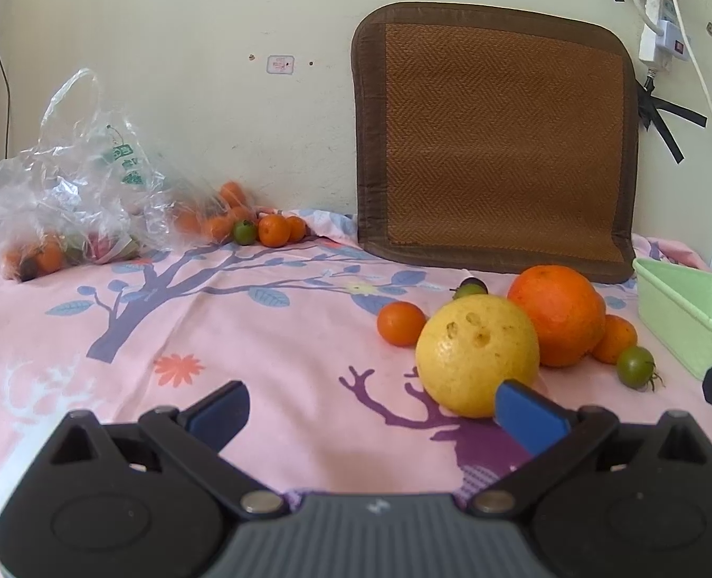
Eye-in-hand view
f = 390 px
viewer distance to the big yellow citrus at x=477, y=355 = 170 mm
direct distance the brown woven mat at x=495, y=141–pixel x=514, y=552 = 466 mm
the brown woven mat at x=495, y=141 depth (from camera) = 431 mm
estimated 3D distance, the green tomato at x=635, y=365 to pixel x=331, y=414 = 195 mm
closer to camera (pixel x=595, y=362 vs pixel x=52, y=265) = pixel x=595, y=362
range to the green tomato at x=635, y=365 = 205 mm
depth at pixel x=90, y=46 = 394 mm
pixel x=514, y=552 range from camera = 44 mm
